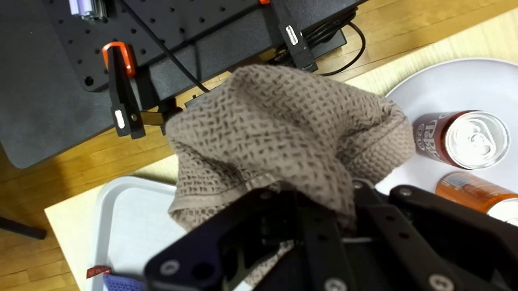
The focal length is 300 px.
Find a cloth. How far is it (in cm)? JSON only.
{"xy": [275, 129], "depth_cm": 12.6}
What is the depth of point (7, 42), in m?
0.374
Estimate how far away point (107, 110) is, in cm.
36.1
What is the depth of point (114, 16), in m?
0.336
